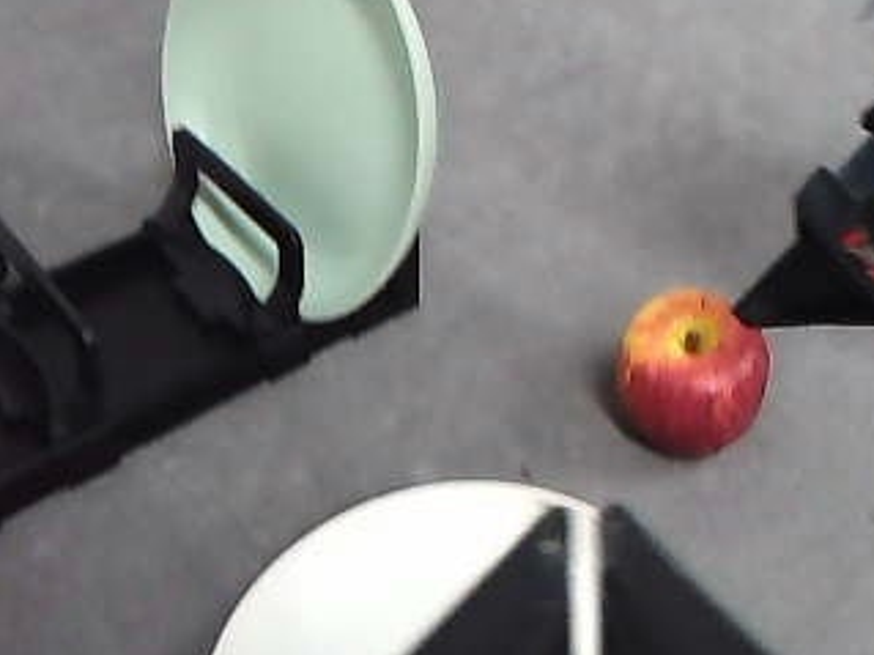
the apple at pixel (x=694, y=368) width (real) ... 7 cm
